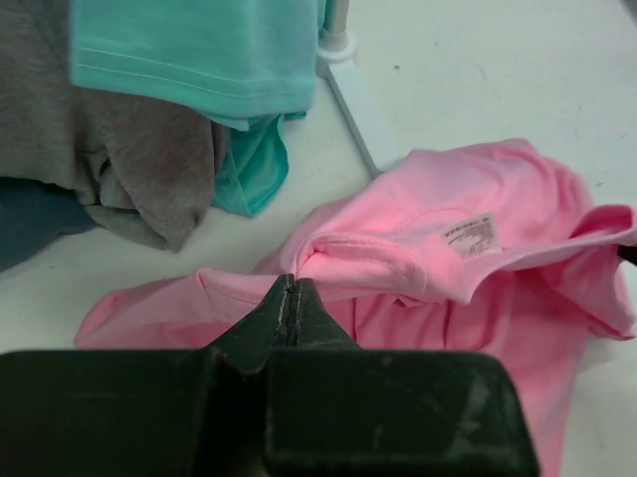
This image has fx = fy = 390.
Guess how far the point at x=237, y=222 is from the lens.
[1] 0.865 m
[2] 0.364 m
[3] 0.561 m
[2] 0.364 m

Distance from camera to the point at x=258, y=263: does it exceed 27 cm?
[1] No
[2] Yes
[2] Yes

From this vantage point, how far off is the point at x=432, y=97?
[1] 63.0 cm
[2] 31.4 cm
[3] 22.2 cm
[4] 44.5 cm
[4] 44.5 cm

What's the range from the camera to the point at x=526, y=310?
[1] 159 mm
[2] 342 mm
[2] 342 mm

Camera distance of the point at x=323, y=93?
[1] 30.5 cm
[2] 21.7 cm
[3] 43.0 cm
[3] 43.0 cm

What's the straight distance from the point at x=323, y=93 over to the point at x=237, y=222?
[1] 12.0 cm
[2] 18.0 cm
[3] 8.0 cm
[2] 18.0 cm

